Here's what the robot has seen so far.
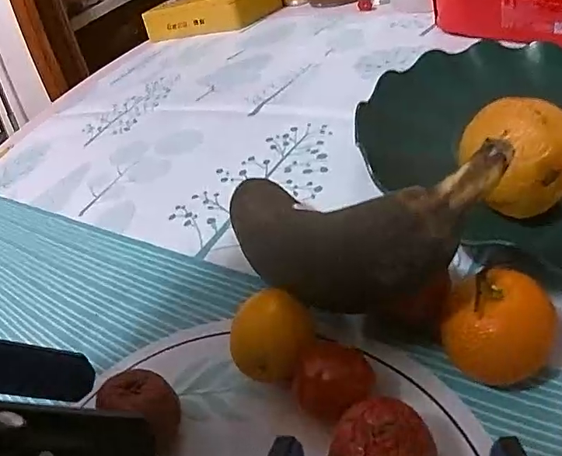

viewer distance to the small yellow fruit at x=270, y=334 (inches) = 6.2
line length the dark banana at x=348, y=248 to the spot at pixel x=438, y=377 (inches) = 2.4
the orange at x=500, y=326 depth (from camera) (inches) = 5.2
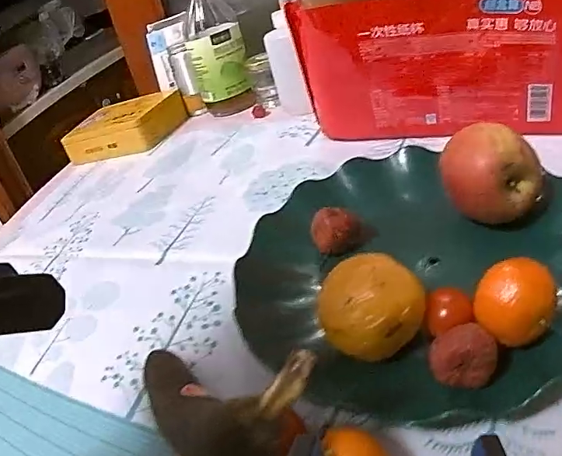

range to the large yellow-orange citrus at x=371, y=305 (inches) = 8.6
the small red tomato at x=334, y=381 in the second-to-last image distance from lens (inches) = 5.6
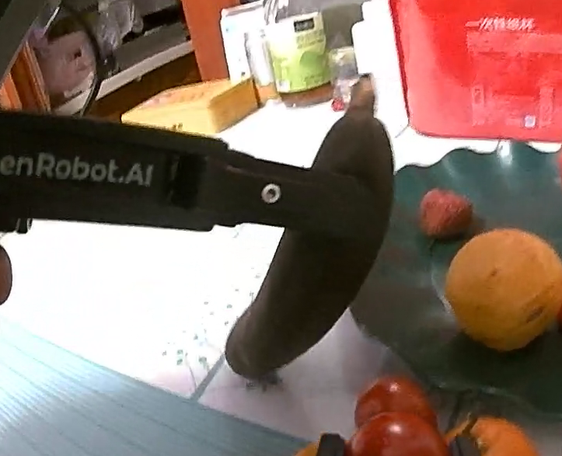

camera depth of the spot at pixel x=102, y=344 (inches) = 11.8
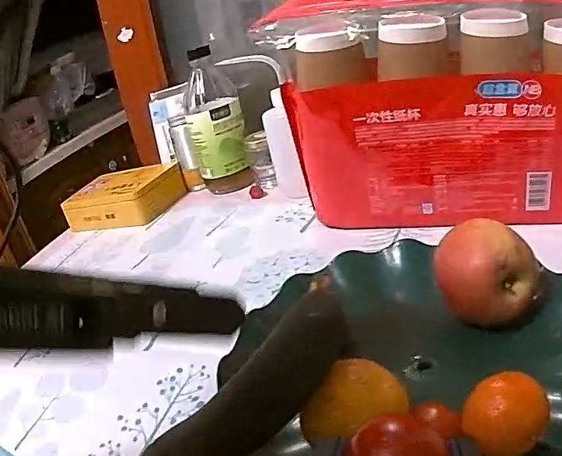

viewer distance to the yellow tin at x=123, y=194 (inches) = 24.7
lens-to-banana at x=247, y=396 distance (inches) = 8.2
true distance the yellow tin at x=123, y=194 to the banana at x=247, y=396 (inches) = 18.9
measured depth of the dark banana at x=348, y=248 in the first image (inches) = 5.5
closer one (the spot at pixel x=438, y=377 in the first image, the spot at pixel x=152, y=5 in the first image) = spot at pixel x=438, y=377 in the first image
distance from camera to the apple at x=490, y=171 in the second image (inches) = 10.7
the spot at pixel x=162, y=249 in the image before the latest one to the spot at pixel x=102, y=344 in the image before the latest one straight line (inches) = 4.1
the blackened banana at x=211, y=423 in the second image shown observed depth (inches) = 7.1
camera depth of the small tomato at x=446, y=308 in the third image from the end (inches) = 9.0
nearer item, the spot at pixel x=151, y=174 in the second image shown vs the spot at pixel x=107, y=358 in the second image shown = spot at pixel x=107, y=358 in the second image shown
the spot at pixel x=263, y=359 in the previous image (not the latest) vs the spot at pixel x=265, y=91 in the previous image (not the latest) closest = spot at pixel x=263, y=359 in the previous image (not the latest)
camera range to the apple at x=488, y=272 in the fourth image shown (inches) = 10.2
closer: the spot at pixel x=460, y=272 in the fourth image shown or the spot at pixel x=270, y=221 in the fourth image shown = spot at pixel x=460, y=272 in the fourth image shown
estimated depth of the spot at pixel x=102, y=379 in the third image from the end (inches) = 12.0
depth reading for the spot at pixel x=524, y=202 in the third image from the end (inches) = 11.0
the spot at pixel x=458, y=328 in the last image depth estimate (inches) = 11.5
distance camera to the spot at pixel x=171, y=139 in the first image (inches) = 14.3
